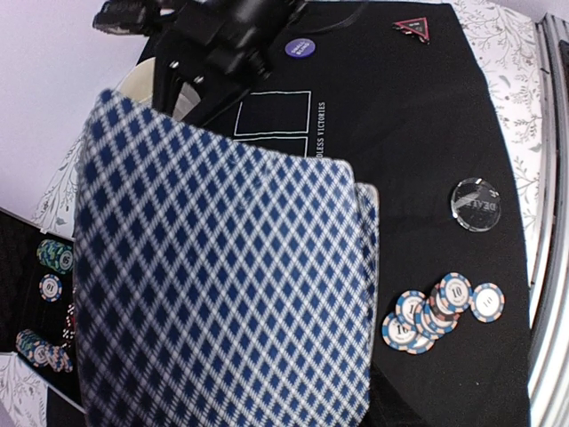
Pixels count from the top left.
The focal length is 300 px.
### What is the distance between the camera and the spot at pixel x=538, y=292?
24.1 cm

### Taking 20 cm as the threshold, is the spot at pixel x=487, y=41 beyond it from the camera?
yes

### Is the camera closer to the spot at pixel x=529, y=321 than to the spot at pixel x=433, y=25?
yes

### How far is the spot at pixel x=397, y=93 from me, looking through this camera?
35.9 cm

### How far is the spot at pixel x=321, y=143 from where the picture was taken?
35.1 cm

